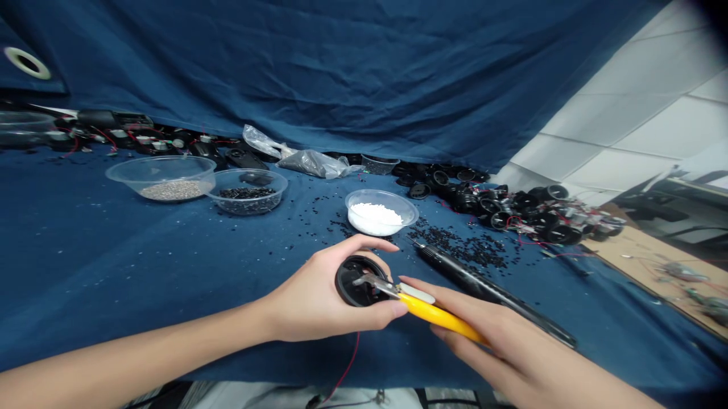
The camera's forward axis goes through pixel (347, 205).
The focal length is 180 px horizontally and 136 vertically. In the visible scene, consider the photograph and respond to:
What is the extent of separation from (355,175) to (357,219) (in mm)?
284

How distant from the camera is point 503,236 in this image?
16.39 inches

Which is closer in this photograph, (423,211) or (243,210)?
(243,210)

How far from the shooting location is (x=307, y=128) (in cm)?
56.0

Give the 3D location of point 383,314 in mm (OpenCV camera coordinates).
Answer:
(26, 104, 131)

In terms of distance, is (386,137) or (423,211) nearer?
(423,211)

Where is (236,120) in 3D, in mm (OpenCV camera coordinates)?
(-326, -333, 537)

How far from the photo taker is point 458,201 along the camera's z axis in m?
0.481

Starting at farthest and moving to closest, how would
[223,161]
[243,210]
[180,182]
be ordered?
[223,161], [180,182], [243,210]

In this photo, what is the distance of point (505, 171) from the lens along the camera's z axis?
667 mm

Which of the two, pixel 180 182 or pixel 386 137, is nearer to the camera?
pixel 180 182

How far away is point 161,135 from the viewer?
0.488 m

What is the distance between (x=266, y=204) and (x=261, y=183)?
11.2 cm

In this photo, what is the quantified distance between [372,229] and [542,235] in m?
0.430

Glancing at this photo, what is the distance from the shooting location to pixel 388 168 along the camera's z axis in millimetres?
631

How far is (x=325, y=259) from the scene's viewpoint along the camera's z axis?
157mm

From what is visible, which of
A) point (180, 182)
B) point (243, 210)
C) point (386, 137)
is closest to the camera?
point (243, 210)

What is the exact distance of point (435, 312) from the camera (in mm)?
151

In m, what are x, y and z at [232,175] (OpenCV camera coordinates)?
(-0.268, -0.094, 0.425)

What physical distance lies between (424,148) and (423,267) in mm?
524

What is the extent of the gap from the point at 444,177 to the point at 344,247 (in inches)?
19.24

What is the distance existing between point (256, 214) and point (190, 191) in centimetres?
13.5

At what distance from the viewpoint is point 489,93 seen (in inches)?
18.51
